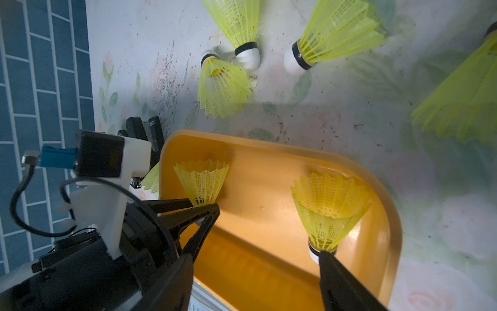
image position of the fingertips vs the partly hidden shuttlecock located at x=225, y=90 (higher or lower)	lower
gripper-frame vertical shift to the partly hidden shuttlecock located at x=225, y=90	65 mm up
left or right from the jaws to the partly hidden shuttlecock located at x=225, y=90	left
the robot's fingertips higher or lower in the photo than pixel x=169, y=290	higher
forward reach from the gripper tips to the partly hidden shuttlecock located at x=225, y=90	157 mm
